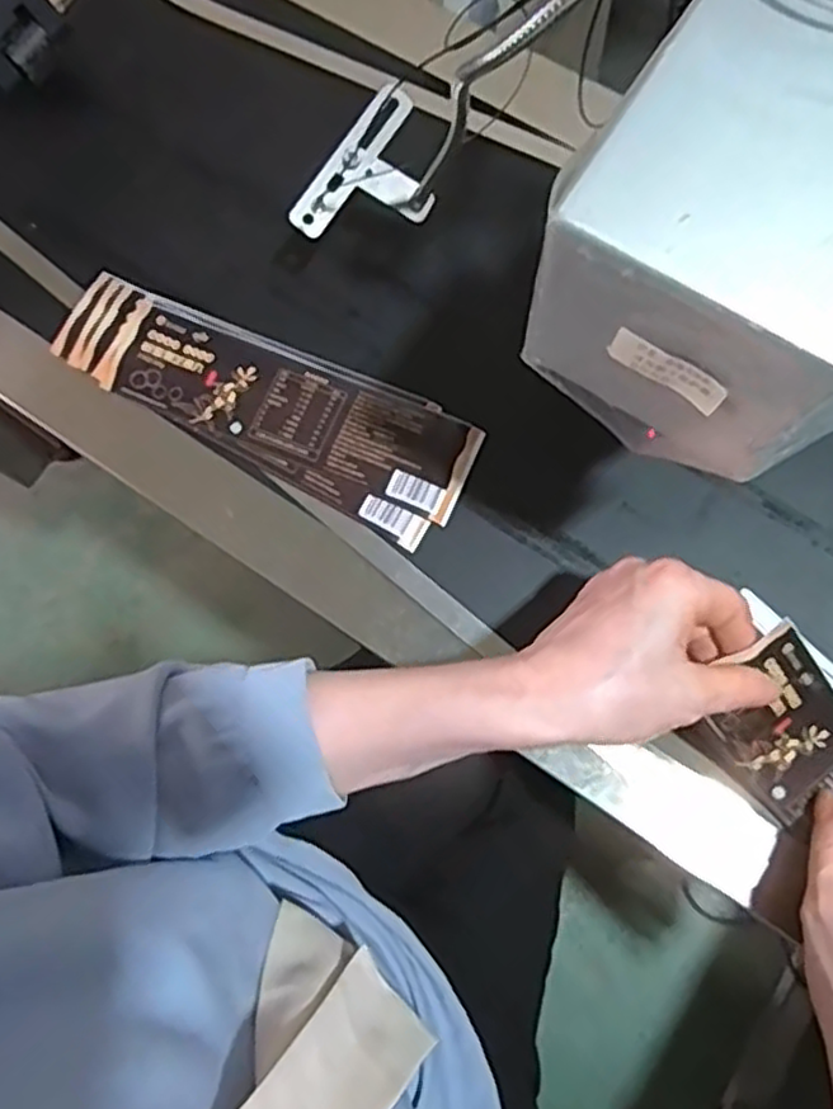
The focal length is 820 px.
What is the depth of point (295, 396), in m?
0.507
